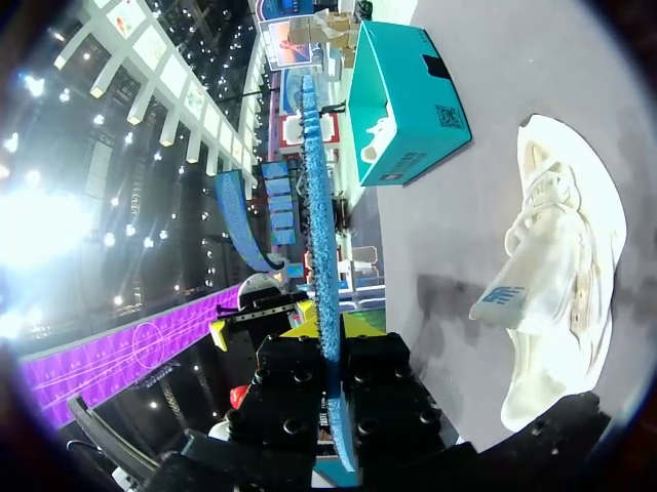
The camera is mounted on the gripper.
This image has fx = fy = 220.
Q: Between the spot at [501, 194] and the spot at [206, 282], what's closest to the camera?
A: spot at [501, 194]
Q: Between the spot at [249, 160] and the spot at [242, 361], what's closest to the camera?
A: spot at [242, 361]
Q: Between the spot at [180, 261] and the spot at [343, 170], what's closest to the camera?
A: spot at [180, 261]
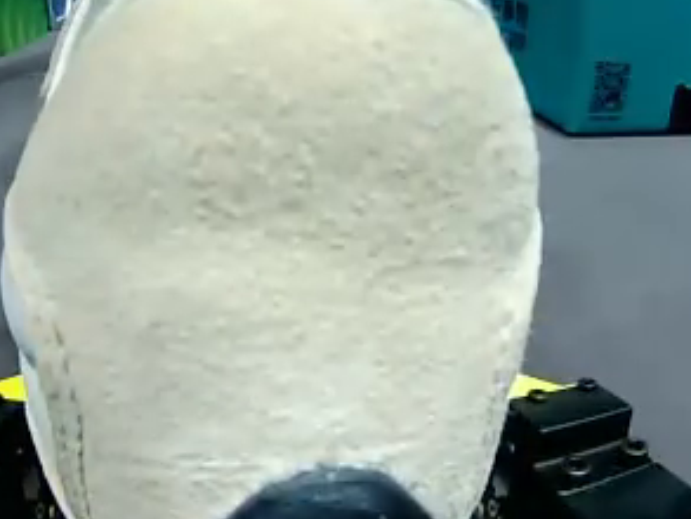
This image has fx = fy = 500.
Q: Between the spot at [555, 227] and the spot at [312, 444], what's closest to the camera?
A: spot at [312, 444]
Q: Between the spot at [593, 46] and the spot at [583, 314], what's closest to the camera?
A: spot at [583, 314]
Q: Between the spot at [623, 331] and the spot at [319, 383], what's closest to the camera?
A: spot at [319, 383]
